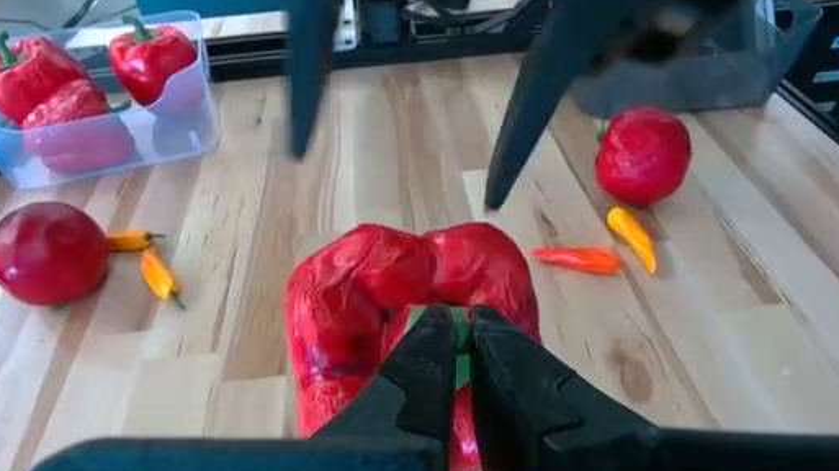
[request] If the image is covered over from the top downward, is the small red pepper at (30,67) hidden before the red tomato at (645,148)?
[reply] Yes
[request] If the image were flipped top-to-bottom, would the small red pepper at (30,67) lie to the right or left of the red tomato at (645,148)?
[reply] Left
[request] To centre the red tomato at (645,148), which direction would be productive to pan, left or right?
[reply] Right
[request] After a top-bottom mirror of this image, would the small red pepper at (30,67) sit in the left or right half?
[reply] Left
